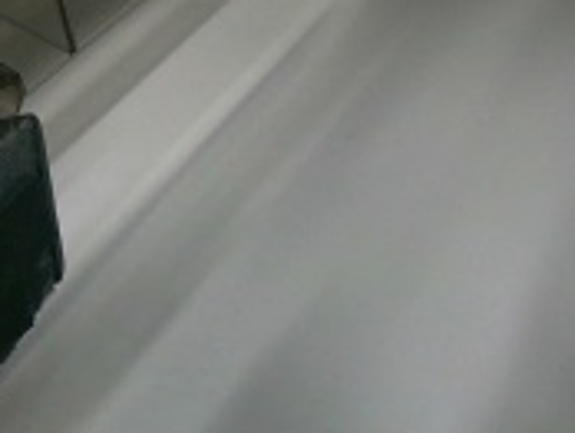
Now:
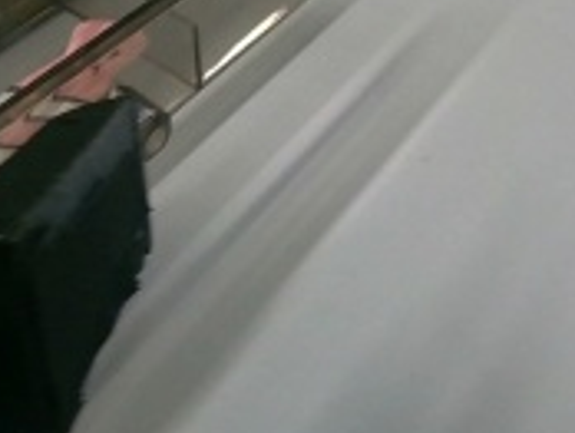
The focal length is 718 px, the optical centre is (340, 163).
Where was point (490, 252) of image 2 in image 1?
[415, 232]
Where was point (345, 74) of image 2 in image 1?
[258, 47]
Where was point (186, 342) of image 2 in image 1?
[75, 351]
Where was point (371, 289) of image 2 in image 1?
[284, 279]
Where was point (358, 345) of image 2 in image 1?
[268, 342]
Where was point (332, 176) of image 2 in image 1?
[241, 158]
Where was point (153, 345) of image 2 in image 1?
[37, 357]
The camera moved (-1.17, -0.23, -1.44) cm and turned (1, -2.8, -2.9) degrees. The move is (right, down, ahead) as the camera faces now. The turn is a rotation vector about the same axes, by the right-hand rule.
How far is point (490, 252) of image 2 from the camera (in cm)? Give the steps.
In image 1: (415, 232)
Lens distortion: small
Without the rotation = (415, 232) rotated by (-1, 2.8, 2.9) degrees = (447, 250)
Disparity in x = 447 − 490 = -43 px
Pixels from centre = 447 − 340 = 107 px
Depth = (focal length × move right − pixels from centre × move ahead) ÷ disparity = (718 × (-1.17) − 107 × (-1.44)) ÷ (-43) = (-840.06 − (-154.08)) ÷ (-43) = -685.98 ÷ (-43) = 16.0 cm
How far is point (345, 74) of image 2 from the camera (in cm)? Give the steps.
In image 1: (258, 47)
Lens distortion: small
Without the rotation = (258, 47) rotated by (-1, 2.8, 2.9) degrees = (299, 57)
Disparity in x = 299 − 345 = -46 px
Pixels from centre = 299 − 340 = -41 px
Depth = (focal length × move right − pixels from centre × move ahead) ÷ disparity = (718 × (-1.17) − (-41) × (-1.44)) ÷ (-46) = (-840.06 − 59.04) ÷ (-46) = -899.1 ÷ (-46) = 19.5 cm
